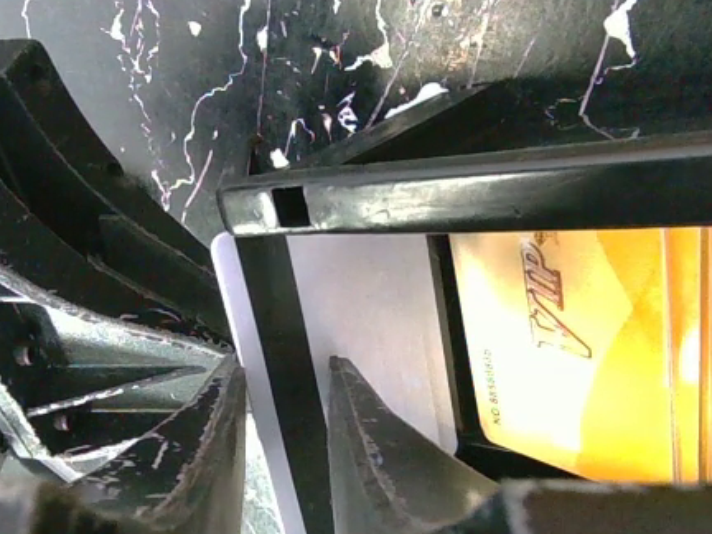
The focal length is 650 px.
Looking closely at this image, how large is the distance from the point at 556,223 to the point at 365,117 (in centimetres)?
9.8

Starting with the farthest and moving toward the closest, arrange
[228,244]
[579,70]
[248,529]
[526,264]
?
[248,529] → [526,264] → [579,70] → [228,244]

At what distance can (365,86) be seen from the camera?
0.18 metres

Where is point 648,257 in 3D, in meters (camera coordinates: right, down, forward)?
(0.068, -0.002, 0.156)

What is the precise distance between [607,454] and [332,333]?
0.297 ft

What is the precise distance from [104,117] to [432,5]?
13.8cm

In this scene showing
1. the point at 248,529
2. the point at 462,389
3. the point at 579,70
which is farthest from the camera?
the point at 248,529

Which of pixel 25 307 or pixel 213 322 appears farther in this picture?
pixel 213 322

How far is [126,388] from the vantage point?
16.7 cm

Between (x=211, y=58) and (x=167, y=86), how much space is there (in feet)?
0.08

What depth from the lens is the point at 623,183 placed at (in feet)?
0.29

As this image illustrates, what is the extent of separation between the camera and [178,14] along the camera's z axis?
0.20m

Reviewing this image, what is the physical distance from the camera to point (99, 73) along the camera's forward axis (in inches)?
9.09

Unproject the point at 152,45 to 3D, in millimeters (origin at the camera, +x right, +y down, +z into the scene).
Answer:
(-68, -74, 213)

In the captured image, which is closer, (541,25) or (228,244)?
(228,244)

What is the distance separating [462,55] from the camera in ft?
0.53

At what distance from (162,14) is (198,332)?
0.356ft

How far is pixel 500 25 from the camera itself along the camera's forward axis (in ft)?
0.51

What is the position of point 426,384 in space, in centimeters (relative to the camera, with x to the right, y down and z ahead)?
(1.9, 3.3, 18.4)

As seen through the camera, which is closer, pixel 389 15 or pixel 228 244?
pixel 228 244

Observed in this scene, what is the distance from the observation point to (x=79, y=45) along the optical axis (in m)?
0.23

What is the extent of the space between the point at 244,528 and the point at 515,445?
0.17 meters

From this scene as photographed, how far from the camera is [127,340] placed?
16.2 cm
